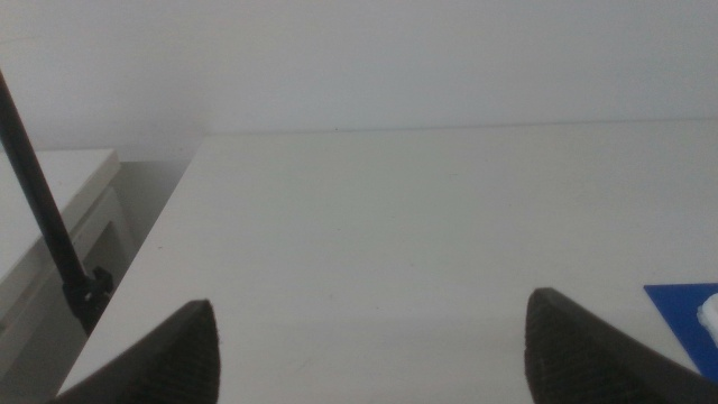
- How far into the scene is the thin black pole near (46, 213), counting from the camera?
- 444 mm
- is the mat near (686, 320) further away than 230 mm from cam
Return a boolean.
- true
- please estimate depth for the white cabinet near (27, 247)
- 464 mm
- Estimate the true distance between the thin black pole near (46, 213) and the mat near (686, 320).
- 509 mm
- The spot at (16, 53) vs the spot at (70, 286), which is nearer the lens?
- the spot at (70, 286)
